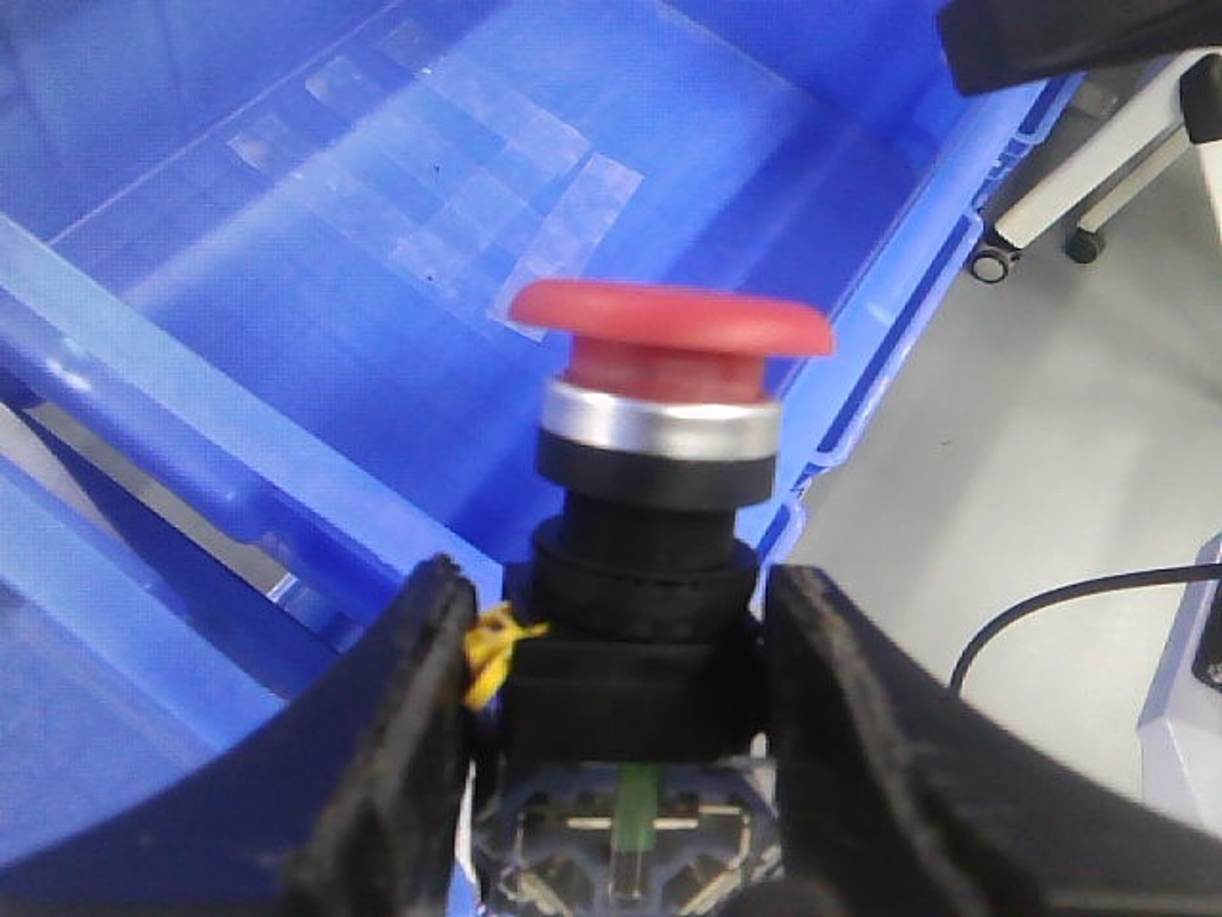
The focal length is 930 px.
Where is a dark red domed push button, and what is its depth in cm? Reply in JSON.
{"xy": [676, 344], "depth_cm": 10.0}
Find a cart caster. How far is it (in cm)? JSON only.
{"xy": [995, 256], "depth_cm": 162.4}
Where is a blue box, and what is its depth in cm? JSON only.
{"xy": [281, 211], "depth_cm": 44.7}
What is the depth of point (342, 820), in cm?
6.5
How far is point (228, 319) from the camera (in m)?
0.414
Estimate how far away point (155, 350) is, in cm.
23.0
